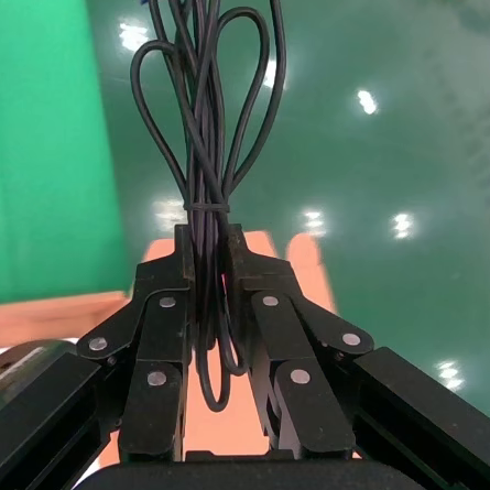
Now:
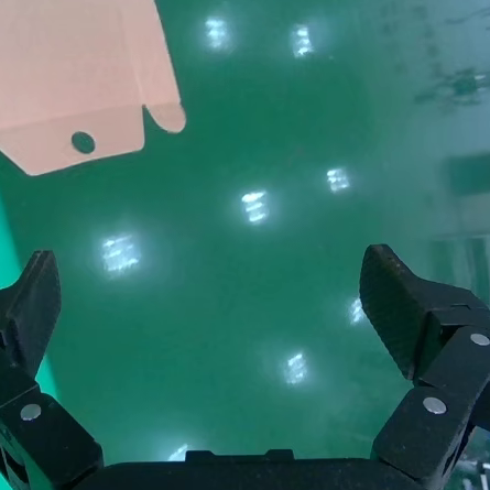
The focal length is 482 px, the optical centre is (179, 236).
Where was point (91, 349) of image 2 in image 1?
out of view
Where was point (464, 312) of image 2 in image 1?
on the gripper
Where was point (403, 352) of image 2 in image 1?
on the gripper
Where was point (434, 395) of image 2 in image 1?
on the gripper
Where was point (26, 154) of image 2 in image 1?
out of view
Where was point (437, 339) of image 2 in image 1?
on the gripper
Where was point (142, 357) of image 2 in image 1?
out of view
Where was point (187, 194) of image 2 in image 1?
out of view
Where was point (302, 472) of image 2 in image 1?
on the gripper
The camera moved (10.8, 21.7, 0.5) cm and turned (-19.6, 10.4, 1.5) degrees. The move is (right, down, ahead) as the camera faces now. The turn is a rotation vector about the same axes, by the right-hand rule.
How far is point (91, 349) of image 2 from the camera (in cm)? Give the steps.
In image 1: out of view, so can't triangulate
Estimated depth ~ 50.6 cm
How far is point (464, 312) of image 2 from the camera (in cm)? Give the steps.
In image 1: it moves with the camera, so can't triangulate
Estimated depth ~ 11.2 cm
